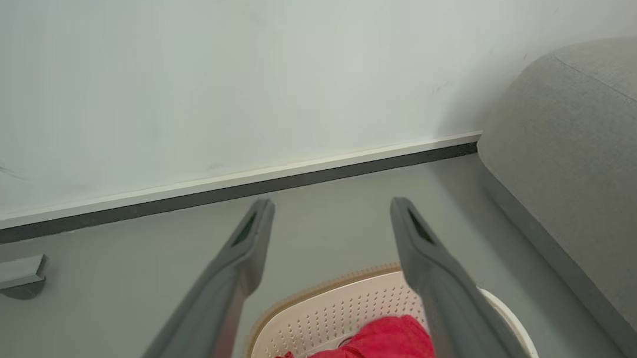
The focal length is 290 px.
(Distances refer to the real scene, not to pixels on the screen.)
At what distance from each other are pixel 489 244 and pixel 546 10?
0.478 metres

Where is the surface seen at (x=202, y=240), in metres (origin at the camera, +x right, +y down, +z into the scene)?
(-0.236, 0.125, 0.590)

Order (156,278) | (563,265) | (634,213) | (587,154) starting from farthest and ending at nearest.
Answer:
(156,278) → (563,265) → (587,154) → (634,213)

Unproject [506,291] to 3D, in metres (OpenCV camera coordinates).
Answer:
(0.336, 0.202, 0.495)

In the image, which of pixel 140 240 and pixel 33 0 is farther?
pixel 140 240

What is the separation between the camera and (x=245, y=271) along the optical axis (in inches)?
3.23

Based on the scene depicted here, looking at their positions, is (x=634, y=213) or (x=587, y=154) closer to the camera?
(x=634, y=213)

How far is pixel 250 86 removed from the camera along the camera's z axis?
50.7cm

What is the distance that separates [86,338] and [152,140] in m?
0.348

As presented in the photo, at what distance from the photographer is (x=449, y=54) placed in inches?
21.89

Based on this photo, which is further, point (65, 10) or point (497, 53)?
point (497, 53)

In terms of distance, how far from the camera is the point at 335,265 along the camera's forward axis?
0.544 metres

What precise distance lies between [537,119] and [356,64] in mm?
315

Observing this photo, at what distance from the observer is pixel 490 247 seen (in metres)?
0.564

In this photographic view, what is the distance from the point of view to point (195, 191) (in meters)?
0.618

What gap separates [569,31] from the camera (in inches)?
23.03

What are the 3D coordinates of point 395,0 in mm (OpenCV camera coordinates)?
(127, -293, 465)

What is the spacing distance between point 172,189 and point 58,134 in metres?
0.206

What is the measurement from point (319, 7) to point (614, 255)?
0.552 metres

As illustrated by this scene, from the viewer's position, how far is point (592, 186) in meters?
0.377

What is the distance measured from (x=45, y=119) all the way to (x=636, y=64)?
0.886m

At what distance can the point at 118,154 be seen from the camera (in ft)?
1.741

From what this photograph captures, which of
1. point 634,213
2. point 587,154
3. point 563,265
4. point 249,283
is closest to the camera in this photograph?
point 249,283
